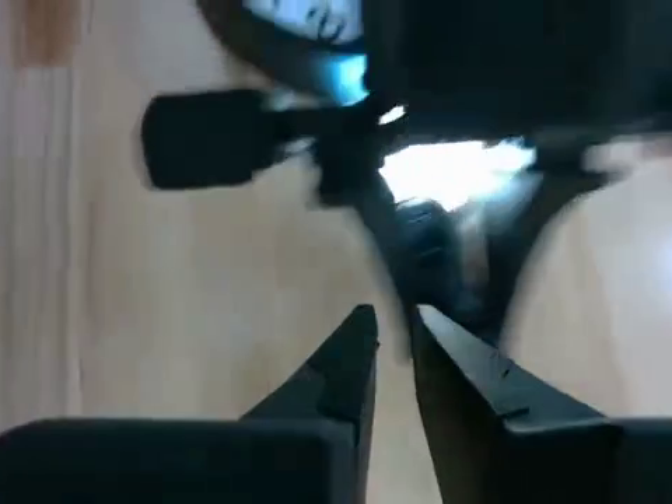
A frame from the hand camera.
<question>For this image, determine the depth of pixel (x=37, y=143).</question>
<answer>253 mm</answer>
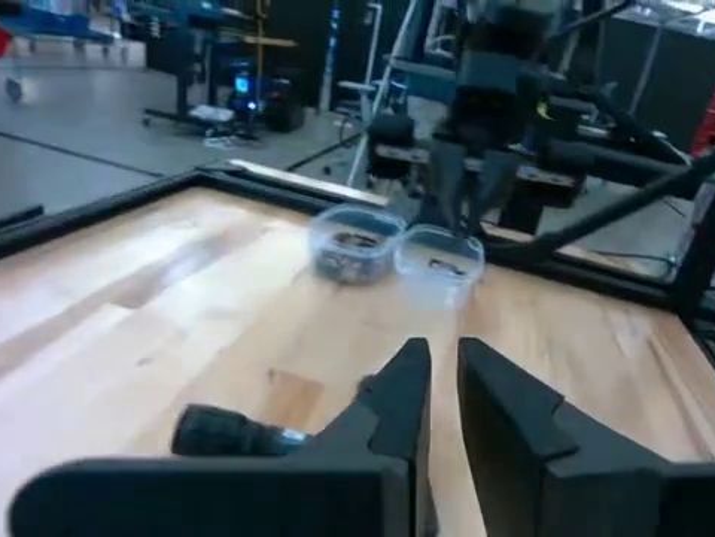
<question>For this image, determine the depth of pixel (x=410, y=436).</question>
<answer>63 mm</answer>
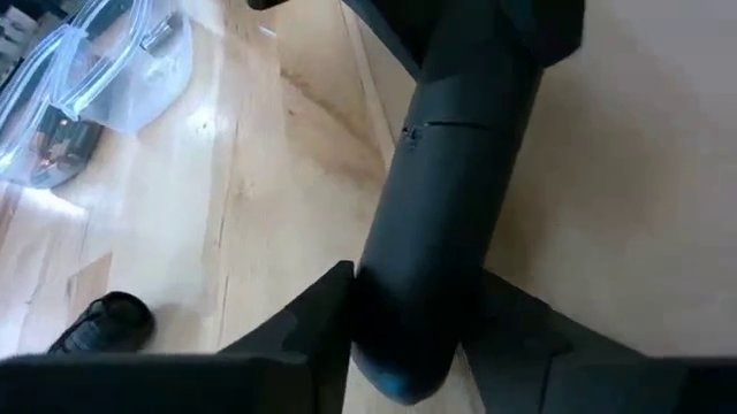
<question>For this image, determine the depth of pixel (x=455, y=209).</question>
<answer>83 mm</answer>
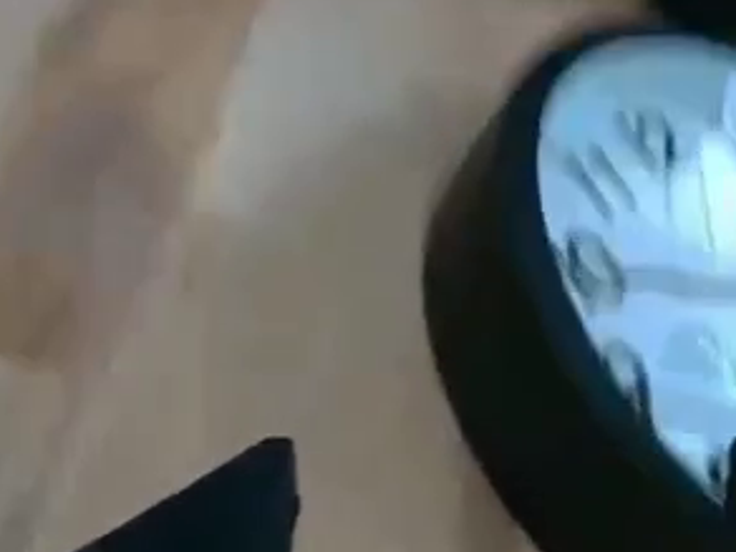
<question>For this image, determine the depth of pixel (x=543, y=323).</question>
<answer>165 mm</answer>
